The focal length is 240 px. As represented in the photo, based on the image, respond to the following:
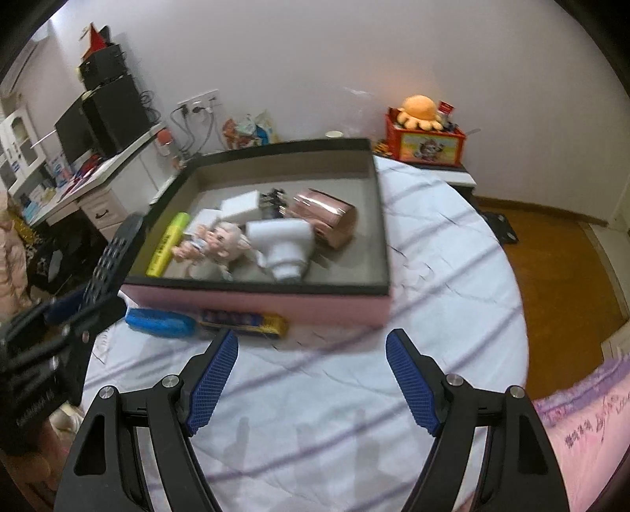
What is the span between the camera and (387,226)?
0.258m

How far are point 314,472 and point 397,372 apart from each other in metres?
0.108

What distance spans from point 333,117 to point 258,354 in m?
1.117

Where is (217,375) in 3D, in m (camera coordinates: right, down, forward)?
(-0.037, 0.042, 0.087)

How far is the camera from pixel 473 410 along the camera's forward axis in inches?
2.14

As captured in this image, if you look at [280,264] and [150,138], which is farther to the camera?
[150,138]

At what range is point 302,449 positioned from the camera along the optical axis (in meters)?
0.140

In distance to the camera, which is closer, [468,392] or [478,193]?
[468,392]

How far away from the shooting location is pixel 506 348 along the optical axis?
154mm

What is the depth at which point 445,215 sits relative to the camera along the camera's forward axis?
0.256 m

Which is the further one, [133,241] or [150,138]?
[150,138]

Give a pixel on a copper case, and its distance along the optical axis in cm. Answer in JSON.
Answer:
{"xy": [325, 217], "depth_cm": 21.7}

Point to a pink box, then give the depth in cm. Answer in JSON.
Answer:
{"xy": [255, 305], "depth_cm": 18.7}

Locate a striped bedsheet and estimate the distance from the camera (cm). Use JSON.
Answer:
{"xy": [452, 282], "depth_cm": 20.3}

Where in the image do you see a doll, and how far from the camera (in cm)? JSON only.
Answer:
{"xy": [220, 241], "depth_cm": 22.6}

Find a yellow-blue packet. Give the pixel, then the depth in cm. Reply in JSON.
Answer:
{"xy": [245, 321], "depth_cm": 19.5}

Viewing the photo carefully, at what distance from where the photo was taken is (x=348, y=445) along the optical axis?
0.451ft

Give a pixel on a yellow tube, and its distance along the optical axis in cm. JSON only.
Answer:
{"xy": [167, 243], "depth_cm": 27.3}

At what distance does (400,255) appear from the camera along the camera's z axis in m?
0.232

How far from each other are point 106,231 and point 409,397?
137.2 cm

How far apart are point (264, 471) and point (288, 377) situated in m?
0.081

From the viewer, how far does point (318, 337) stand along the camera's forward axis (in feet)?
0.644

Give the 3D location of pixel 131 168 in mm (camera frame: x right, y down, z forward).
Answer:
(-823, -467, 817)
